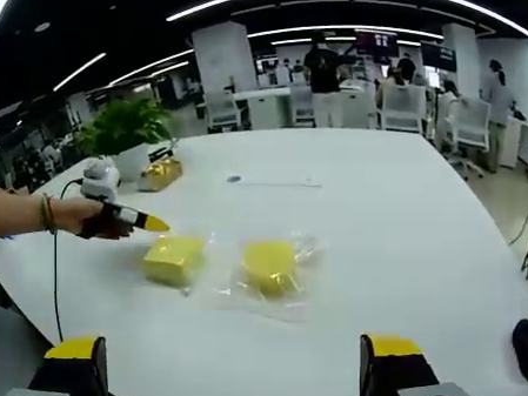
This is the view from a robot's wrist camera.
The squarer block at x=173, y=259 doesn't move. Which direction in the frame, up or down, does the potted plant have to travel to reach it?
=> down
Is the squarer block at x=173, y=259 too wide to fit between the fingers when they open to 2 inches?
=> yes
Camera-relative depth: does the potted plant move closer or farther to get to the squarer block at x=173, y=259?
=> closer
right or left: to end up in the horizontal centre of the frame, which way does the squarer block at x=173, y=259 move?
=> right
